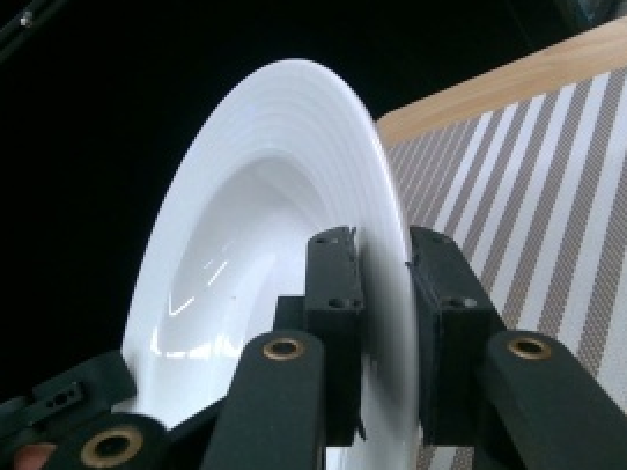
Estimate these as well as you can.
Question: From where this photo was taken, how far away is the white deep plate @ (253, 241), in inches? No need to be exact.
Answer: Maybe 8 in.

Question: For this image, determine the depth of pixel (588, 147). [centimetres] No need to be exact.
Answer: Looks like 29 cm.

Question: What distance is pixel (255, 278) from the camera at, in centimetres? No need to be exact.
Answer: About 21 cm.

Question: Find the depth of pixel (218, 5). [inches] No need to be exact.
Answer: About 41 in from the camera.

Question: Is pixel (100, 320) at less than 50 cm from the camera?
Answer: nope

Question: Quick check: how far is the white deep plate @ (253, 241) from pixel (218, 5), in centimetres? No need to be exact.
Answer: ~97 cm

